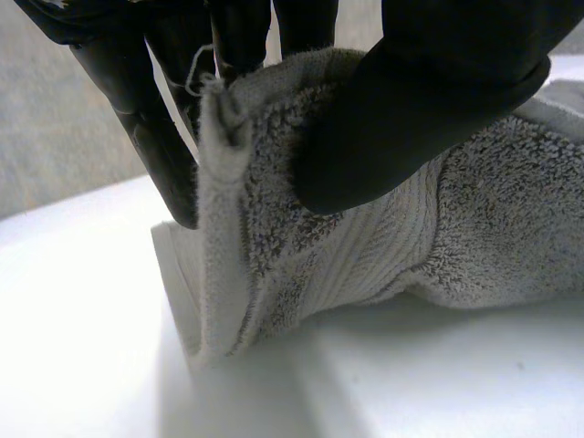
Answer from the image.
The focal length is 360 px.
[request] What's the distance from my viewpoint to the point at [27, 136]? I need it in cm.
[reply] roughly 57.8 cm
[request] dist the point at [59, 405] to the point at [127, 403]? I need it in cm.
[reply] roughly 5.3 cm
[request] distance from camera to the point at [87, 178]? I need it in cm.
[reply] roughly 63.1 cm
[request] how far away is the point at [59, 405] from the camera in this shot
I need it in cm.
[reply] roughly 24.7 cm
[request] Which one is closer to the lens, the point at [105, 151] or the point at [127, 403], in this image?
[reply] the point at [127, 403]
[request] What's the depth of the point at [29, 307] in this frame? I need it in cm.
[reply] roughly 36.5 cm
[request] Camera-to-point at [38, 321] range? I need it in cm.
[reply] roughly 34.1 cm
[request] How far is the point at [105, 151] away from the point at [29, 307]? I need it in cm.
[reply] roughly 33.9 cm
